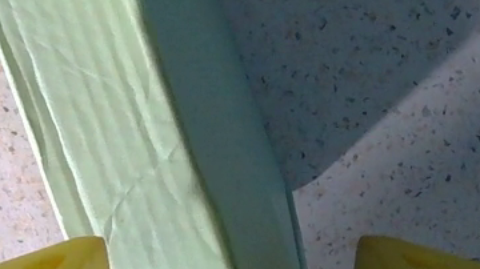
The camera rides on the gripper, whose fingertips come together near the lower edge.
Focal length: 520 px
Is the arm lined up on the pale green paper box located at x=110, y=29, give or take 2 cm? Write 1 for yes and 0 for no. 0
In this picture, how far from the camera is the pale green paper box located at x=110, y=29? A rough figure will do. 10 cm
